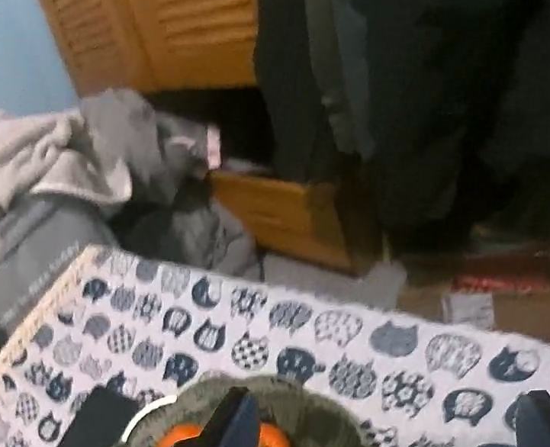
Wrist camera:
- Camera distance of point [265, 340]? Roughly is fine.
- About 42cm.
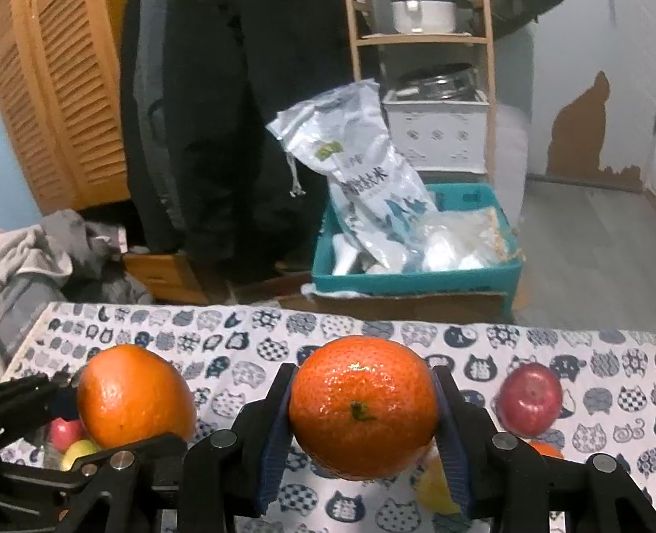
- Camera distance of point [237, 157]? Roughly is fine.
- About 64cm.
